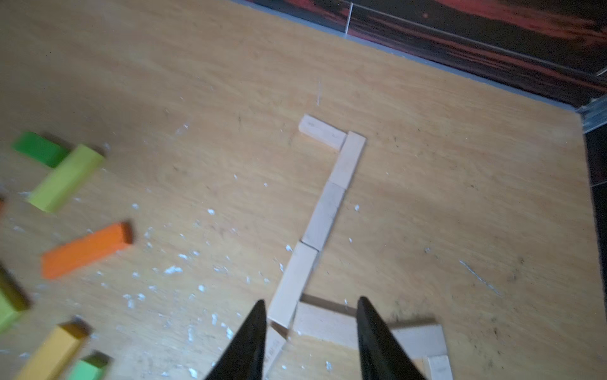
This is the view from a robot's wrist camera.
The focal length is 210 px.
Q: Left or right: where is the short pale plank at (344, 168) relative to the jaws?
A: right
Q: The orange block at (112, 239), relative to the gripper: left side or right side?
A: left
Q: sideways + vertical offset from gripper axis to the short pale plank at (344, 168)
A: right 55 mm / down 29 mm
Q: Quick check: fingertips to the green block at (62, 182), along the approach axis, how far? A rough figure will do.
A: 191 mm
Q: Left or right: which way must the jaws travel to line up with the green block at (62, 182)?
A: left
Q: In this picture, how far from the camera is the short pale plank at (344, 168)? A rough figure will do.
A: 318 mm
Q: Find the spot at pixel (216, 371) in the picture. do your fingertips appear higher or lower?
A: higher
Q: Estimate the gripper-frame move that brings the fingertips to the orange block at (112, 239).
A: left 244 mm / down 84 mm / forward 146 mm
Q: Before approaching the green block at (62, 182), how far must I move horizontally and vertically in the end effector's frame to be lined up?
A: left 329 mm / down 32 mm
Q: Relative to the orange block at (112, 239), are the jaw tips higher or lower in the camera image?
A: lower
